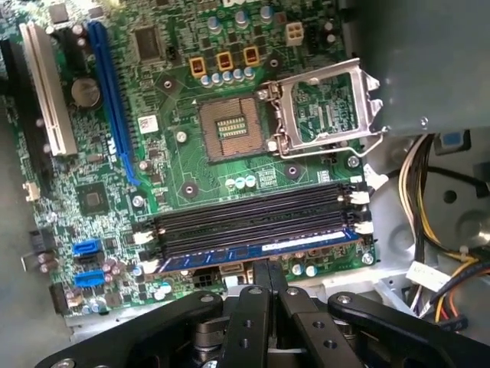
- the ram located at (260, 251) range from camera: 19.6 centimetres
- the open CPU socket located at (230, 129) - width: 3.9 centimetres
